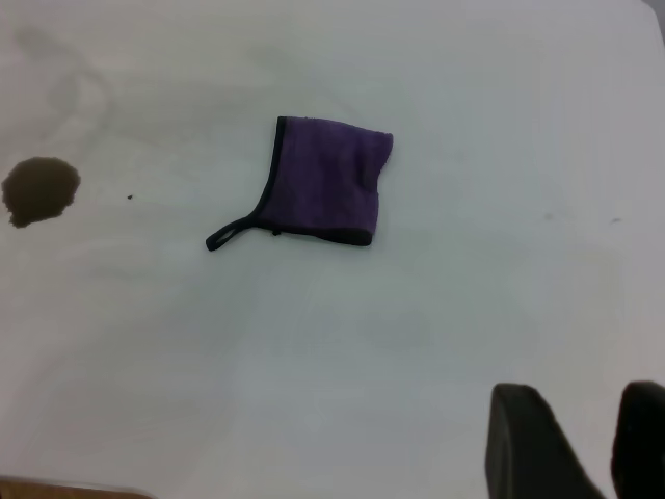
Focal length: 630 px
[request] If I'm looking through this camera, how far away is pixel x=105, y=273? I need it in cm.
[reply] 54.3 cm
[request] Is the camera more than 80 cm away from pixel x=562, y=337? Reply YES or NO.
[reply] NO
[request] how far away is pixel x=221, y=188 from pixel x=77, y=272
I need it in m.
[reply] 0.146 m
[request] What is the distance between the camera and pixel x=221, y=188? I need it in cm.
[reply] 58.9 cm
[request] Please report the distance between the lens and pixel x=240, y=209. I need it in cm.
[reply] 57.7 cm
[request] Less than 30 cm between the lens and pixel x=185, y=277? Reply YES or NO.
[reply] NO
